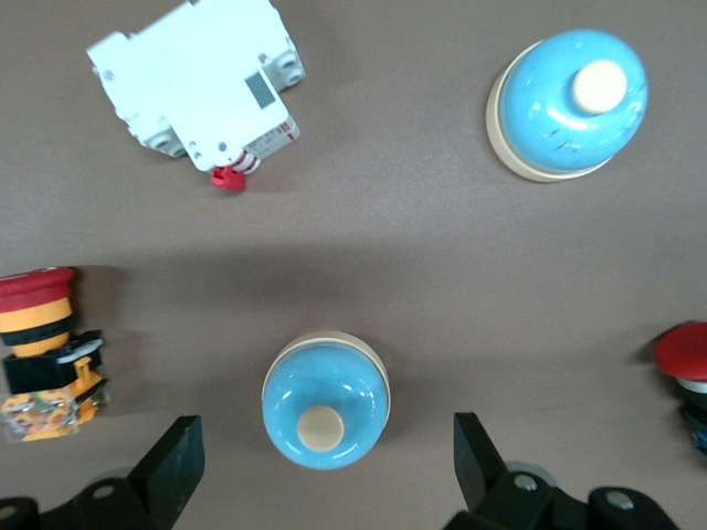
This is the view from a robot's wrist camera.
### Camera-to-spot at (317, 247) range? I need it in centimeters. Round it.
21 centimeters

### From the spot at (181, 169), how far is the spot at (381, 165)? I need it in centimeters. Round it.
10 centimeters

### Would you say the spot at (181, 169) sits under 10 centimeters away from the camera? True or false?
false

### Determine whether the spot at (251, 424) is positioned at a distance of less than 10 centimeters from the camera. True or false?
false

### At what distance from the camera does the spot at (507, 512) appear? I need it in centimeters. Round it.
9 centimeters

